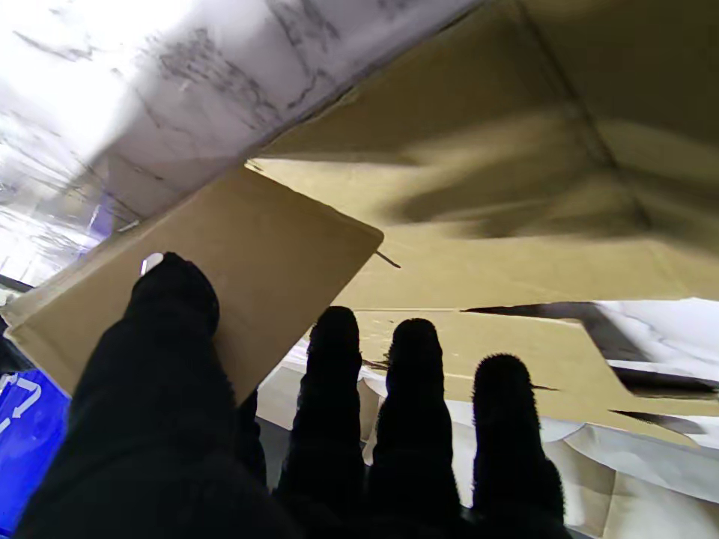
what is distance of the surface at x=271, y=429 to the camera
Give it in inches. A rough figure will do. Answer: approximately 38 inches
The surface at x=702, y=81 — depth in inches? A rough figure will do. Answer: approximately 4 inches
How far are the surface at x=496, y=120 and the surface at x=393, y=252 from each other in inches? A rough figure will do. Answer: approximately 4 inches
